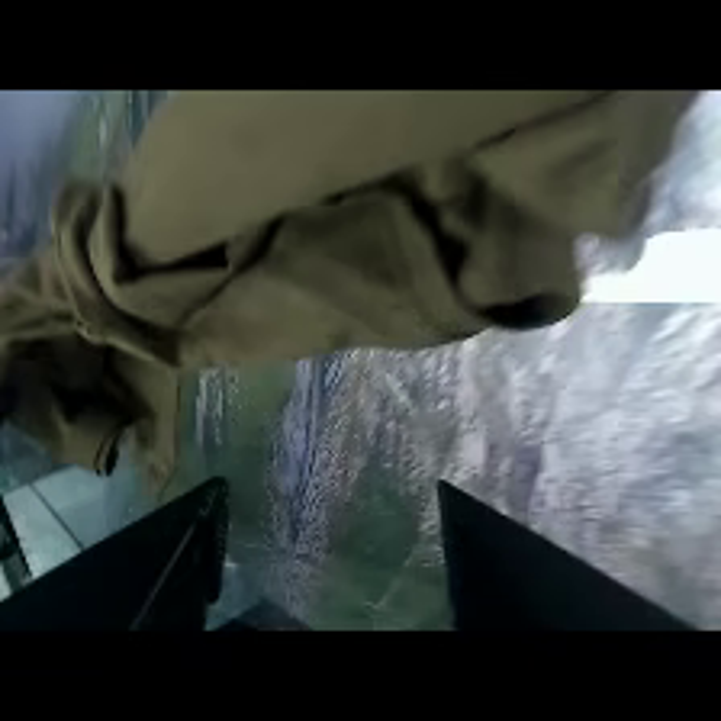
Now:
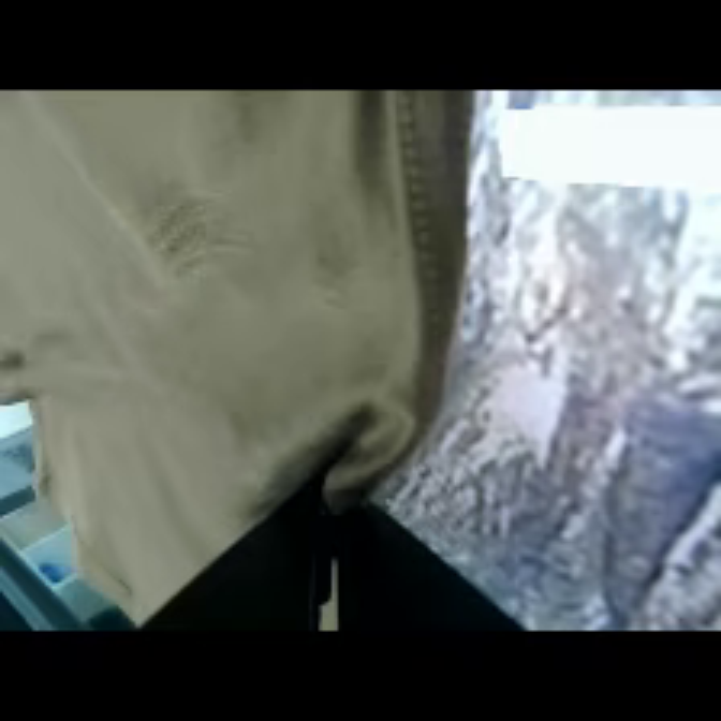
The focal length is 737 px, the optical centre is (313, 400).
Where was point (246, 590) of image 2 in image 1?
on the gripper
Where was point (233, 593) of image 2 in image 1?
on the gripper
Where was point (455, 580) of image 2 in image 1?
on the gripper
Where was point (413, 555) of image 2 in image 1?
on the gripper
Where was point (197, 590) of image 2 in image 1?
on the gripper
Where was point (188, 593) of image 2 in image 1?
on the gripper
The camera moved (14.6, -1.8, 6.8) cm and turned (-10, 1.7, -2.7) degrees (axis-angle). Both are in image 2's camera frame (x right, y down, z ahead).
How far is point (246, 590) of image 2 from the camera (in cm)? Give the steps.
Same point in image 1: it moves with the camera, so can't triangulate
Estimated depth ≈ 10.9 cm
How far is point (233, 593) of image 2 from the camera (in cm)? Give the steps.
Same point in image 1: it moves with the camera, so can't triangulate
Estimated depth ≈ 10.8 cm
